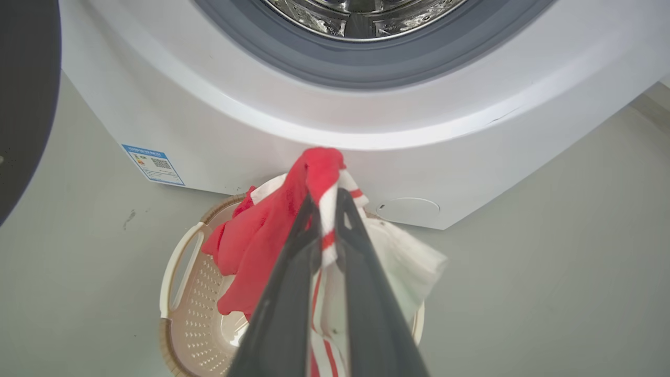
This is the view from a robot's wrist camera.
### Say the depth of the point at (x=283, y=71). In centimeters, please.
It's roughly 28.4 cm from the lens.

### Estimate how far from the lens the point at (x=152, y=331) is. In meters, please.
It's about 0.396 m away.

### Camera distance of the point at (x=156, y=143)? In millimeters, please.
Around 389 mm.

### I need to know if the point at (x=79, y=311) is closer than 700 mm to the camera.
Yes

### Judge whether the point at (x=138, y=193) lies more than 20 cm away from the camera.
Yes

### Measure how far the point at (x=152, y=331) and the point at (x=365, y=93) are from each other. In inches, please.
Just about 18.8 in.

